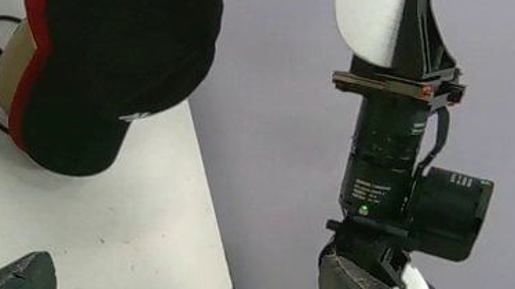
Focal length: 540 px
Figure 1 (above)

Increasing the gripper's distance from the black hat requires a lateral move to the right.
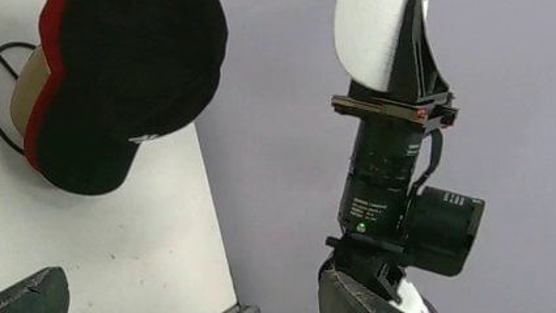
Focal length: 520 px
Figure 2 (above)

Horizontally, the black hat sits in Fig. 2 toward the left.
